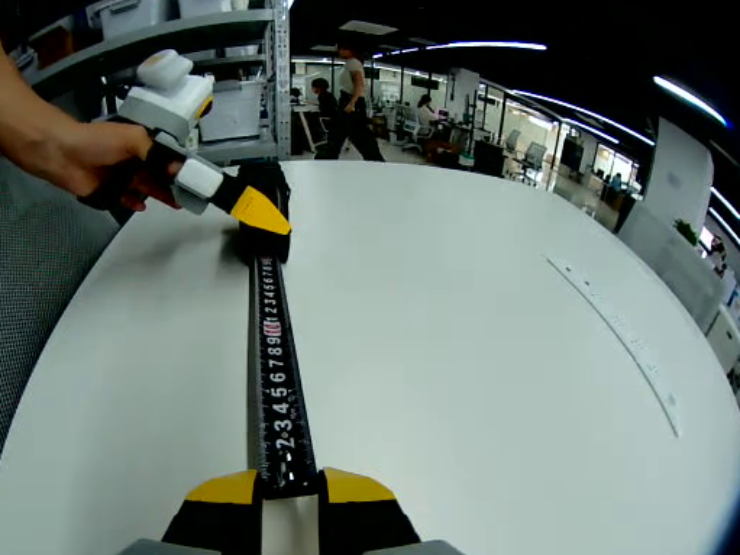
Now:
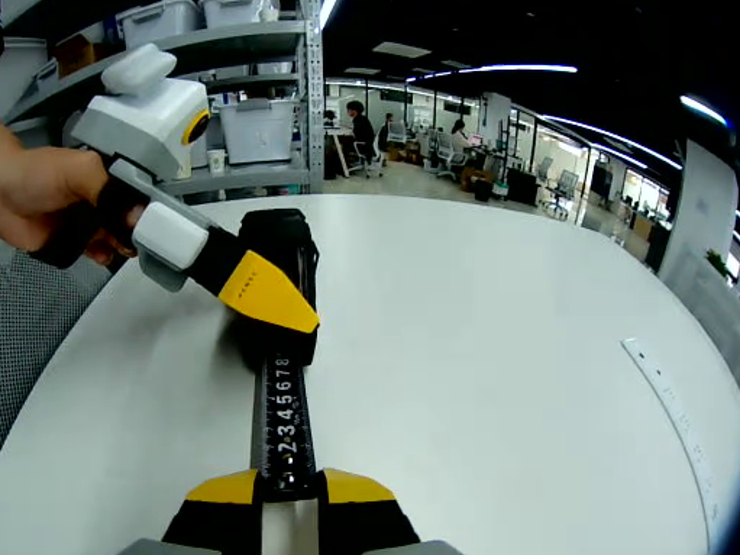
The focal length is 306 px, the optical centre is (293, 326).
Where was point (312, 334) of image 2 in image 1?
[287, 233]
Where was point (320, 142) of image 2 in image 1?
[287, 119]
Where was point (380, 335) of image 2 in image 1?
[335, 243]
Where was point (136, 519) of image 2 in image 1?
[173, 352]
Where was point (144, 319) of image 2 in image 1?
[159, 247]
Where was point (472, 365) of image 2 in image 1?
[404, 259]
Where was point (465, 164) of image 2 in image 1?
[431, 137]
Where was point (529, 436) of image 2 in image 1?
[450, 298]
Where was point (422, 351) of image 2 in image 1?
[366, 251]
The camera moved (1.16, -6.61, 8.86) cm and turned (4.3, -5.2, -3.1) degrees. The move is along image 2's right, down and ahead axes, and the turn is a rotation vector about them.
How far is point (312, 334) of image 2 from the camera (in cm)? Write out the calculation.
Match in image 1: (287, 233)
Lens distortion: small
Corrected for the turn = (287, 233) rotated by (-4.3, 5.2, 3.1) degrees = (319, 258)
Parallax in y = 258 - 334 = -76 px
Pixels from centre = 258 - 326 = -68 px
Depth = (focal length * move down - pixels from centre * move ahead) / parallax = (306 * (-6.61) - (-68) * 8.86) / (-76) = (-2022.66 - (-602.48)) / (-76) = -1420.18 / (-76) = 18.7 cm
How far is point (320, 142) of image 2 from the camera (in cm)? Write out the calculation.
Match in image 1: (287, 119)
Lens distortion: too large to triangulate
Depth by eye: about 84.3 cm
